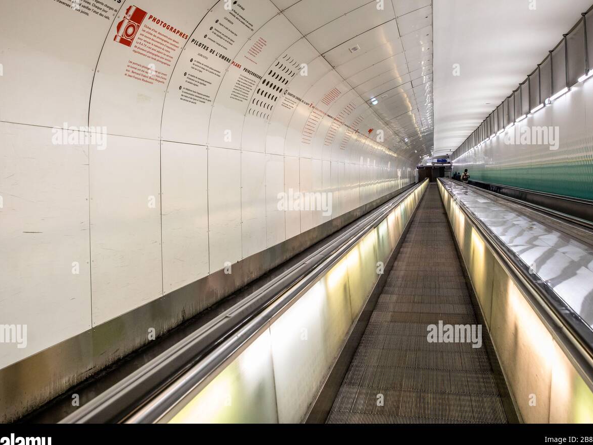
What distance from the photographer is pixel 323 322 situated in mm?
3328

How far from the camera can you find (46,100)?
3.49 metres

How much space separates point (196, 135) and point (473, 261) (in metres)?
4.45

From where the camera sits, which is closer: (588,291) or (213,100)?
(588,291)

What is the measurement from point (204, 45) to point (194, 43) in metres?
0.19

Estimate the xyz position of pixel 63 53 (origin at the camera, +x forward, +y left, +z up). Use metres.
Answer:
(3.53, 2.06, 1.50)

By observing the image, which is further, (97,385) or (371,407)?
(97,385)

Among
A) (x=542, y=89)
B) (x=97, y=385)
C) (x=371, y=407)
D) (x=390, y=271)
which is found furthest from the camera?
(x=542, y=89)

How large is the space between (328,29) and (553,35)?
737 cm

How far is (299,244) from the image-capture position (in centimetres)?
1000

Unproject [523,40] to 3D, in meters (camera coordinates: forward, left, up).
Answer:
(10.46, -6.12, 4.90)

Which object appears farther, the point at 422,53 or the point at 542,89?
the point at 542,89

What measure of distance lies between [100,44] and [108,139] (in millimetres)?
922

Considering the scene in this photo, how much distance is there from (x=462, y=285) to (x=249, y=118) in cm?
459

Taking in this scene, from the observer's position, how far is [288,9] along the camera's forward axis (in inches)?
214

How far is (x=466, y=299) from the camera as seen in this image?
5548mm

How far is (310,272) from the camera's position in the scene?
10.8 feet

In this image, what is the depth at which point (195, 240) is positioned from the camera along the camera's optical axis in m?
5.67

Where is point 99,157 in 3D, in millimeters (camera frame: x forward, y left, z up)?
(4062, 2016, 663)

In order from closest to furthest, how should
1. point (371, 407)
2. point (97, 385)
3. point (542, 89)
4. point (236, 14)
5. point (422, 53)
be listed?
point (371, 407)
point (97, 385)
point (236, 14)
point (422, 53)
point (542, 89)

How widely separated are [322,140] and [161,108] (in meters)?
6.73

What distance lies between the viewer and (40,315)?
137 inches

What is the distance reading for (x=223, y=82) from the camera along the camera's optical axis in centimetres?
571
